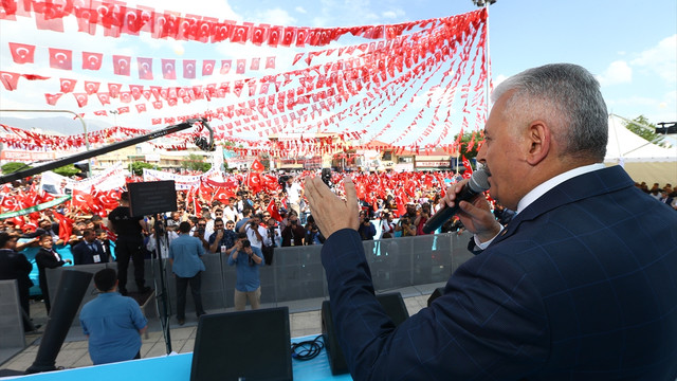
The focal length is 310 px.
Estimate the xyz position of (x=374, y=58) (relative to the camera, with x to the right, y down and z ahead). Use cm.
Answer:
(81, -292, 676)

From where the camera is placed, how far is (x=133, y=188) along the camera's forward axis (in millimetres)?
4062

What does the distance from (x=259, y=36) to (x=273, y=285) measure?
4.95 metres

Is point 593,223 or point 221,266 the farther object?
point 221,266

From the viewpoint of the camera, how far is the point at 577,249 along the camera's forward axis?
0.65m

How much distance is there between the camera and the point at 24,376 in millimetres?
2123

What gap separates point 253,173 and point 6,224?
8370 millimetres

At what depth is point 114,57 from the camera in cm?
448

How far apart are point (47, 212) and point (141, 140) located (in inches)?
499

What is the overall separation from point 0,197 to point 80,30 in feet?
48.9

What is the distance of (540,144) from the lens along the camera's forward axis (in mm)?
855

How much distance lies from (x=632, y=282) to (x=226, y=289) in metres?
6.98

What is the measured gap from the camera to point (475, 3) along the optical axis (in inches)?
311

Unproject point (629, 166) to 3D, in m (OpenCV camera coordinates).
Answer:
(17.16, -1.40, 17.98)

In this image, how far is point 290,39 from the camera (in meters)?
5.23

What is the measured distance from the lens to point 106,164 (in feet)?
206

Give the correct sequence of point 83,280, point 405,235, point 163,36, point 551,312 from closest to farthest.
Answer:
point 551,312
point 83,280
point 163,36
point 405,235

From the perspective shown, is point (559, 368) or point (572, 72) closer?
point (559, 368)

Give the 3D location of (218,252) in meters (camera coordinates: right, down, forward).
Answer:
(-2.79, 1.44, 7.10)

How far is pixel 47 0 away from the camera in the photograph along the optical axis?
341 centimetres

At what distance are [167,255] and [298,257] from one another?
106 inches

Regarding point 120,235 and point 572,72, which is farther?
point 120,235

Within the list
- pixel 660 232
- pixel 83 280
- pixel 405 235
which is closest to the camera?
pixel 660 232
